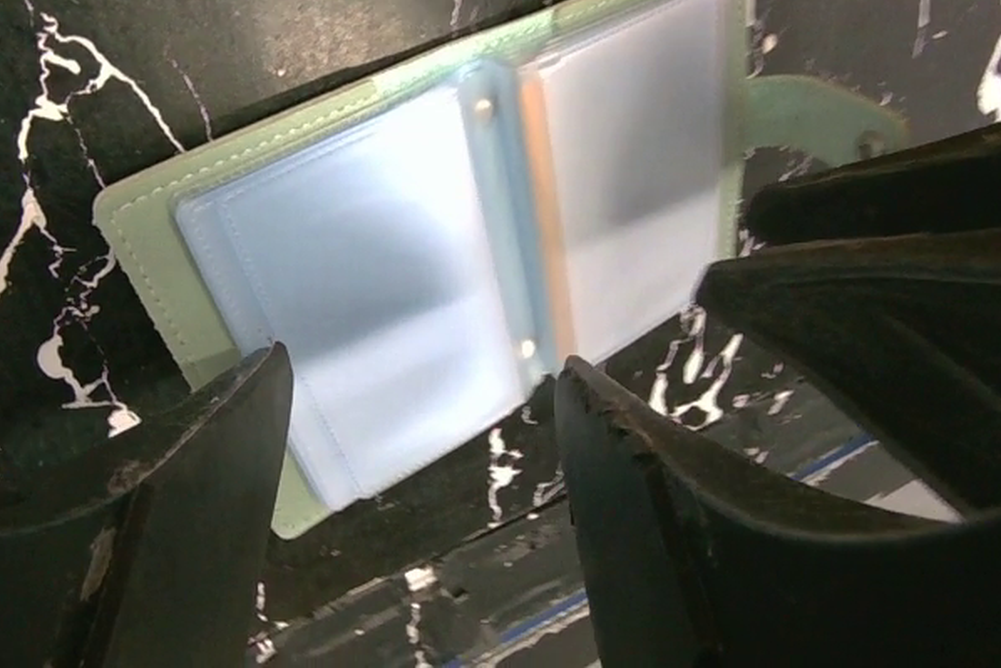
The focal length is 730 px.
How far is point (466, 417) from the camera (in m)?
0.206
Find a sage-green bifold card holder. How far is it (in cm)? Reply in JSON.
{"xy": [459, 225], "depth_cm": 17.2}
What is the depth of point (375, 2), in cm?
14.1
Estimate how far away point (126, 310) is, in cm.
14.7
